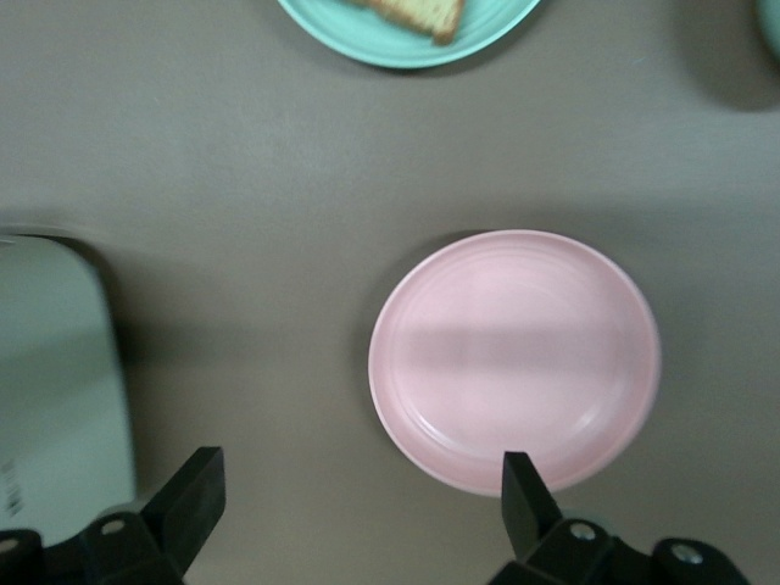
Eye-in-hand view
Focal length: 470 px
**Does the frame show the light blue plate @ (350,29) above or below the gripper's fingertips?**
above

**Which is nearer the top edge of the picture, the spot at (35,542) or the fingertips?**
the fingertips

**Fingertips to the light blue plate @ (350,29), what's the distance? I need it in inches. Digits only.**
10.5

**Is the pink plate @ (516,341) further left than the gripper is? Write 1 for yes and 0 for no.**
0

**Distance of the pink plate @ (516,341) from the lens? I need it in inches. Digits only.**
13.7

